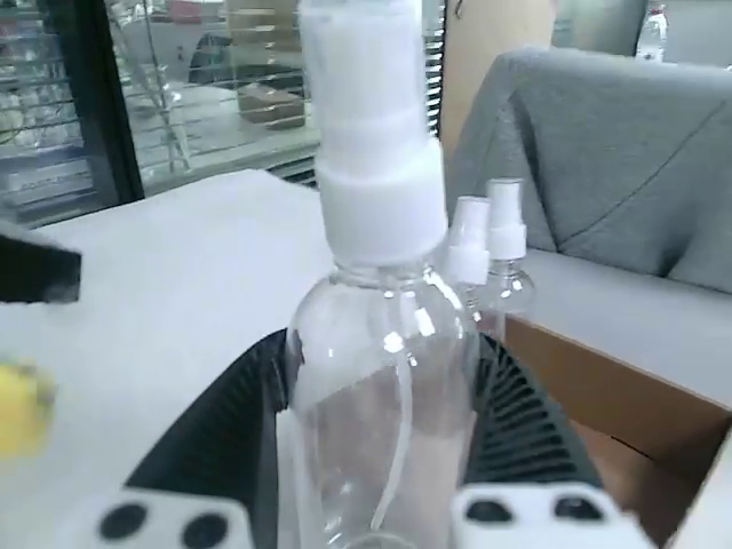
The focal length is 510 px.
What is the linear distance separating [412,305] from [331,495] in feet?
0.18

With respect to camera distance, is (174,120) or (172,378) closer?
(172,378)

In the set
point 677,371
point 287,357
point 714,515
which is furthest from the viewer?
point 677,371

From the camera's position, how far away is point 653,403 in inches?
10.97

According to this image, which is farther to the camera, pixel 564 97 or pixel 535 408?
pixel 564 97

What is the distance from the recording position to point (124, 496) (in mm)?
75

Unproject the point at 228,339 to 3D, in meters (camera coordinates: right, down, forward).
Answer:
(-0.115, 0.050, 0.403)

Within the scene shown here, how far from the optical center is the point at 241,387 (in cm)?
10.9

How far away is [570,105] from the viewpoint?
0.43 meters

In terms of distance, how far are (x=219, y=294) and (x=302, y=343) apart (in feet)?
1.20

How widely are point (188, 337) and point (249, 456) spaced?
33.3 centimetres

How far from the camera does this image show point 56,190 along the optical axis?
0.67 m

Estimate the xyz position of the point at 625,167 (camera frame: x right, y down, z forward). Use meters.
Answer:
(0.208, -0.090, 0.433)

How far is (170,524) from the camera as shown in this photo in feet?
0.23

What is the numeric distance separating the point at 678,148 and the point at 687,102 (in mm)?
36

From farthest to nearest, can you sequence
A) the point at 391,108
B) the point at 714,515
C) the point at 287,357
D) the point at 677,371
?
the point at 677,371 > the point at 714,515 > the point at 287,357 > the point at 391,108

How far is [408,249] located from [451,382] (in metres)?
0.04

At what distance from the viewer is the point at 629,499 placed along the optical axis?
274 mm

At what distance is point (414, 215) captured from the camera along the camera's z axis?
0.10 meters

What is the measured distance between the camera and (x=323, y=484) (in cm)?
12.6

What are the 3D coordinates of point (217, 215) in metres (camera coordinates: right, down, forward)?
(-0.189, -0.071, 0.618)

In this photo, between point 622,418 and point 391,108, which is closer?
point 391,108

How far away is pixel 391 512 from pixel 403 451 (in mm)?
19
